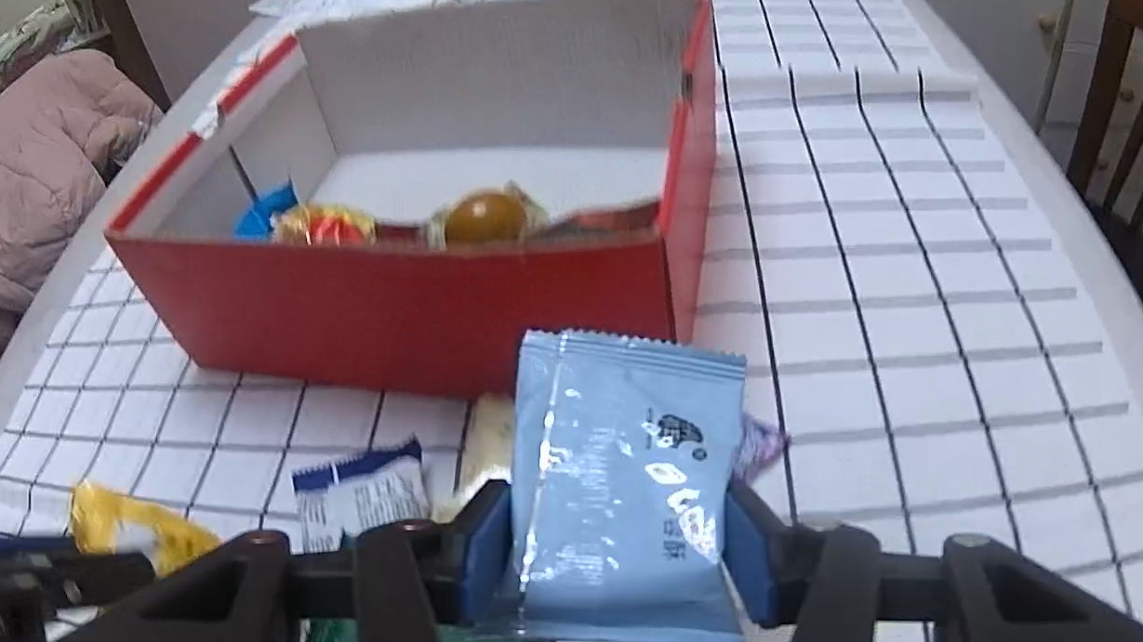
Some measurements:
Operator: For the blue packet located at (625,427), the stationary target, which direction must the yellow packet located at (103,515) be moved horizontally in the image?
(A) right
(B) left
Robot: A
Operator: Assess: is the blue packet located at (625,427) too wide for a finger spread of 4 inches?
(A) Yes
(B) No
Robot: B
